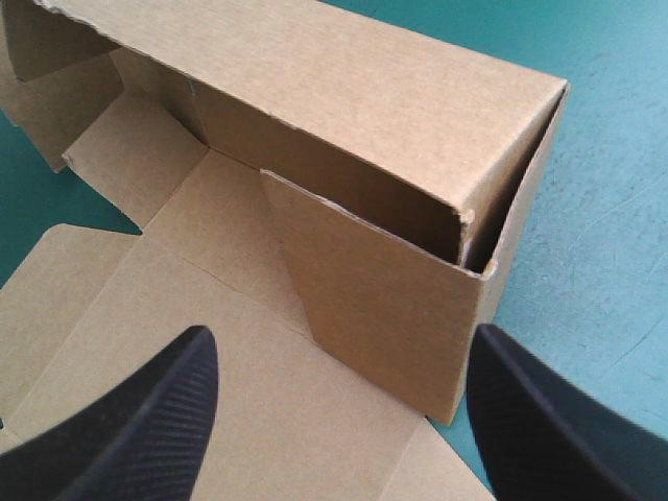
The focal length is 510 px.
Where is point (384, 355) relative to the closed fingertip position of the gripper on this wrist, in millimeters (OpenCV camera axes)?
(28, 41, 169)

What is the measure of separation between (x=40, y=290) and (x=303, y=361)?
0.789 feet

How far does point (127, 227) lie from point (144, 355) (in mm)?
117

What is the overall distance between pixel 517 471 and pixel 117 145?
41.4 centimetres

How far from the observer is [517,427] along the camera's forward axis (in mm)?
93

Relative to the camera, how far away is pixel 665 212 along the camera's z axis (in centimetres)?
35.8

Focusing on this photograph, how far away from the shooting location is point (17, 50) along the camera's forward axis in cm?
33.7

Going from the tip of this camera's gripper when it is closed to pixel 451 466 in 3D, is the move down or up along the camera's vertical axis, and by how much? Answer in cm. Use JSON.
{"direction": "down", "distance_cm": 11.6}

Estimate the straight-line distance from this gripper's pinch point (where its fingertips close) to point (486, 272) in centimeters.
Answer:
7.1

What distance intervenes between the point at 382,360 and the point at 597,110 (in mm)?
262

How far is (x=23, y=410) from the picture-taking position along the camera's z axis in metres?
0.40

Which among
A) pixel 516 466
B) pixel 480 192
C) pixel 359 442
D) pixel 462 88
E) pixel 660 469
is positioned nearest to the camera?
pixel 660 469

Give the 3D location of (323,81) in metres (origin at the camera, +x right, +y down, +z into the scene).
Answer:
(-0.004, -0.059, 0.211)

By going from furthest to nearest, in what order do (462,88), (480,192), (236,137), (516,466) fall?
(236,137) > (462,88) > (480,192) > (516,466)

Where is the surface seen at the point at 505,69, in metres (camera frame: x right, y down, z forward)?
(0.073, -0.067, 0.220)

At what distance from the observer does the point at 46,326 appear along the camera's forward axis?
16.65 inches

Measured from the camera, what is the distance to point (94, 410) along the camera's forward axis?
0.08 m

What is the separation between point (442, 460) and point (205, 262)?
226 mm

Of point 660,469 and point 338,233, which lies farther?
point 338,233

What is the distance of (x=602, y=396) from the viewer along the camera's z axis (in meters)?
0.32

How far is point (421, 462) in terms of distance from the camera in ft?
1.07

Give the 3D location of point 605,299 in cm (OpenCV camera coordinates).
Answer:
(18.0, 4.8, 34.3)

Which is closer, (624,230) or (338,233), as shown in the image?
(338,233)

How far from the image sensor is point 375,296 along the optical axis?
0.767ft

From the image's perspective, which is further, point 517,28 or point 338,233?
point 517,28

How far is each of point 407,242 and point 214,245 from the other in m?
0.27

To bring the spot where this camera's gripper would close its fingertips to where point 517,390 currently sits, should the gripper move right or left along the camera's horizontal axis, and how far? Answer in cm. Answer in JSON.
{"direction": "right", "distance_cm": 3.1}
